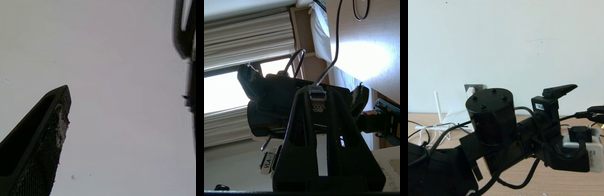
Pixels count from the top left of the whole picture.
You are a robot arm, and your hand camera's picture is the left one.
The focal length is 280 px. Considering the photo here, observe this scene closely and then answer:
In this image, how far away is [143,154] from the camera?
0.45m

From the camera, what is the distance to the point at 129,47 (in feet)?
1.68

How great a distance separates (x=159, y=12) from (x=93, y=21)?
134mm

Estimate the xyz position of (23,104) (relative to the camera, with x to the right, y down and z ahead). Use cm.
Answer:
(-11.3, 1.1, 46.3)

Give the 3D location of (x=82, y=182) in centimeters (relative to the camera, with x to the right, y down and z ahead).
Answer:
(-2.2, 13.1, 43.2)

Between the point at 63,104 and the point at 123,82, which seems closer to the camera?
the point at 63,104

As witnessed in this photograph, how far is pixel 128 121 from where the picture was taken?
0.47 m

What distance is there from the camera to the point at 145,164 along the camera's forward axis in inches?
17.56

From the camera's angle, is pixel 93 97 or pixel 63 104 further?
pixel 93 97

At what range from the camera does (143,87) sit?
489mm

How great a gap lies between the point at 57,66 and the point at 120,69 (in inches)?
4.25

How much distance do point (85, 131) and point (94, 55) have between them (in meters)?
0.14

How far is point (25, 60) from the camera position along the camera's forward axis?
0.49 meters

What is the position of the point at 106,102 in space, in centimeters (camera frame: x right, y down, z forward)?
(1.7, 0.7, 47.5)

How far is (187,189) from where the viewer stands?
1.436ft

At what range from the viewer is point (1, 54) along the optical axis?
0.48m

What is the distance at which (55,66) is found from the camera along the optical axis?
48.8cm

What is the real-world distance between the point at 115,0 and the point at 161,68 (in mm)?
163

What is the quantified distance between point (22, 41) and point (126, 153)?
256 millimetres

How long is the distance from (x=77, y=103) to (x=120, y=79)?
0.09m
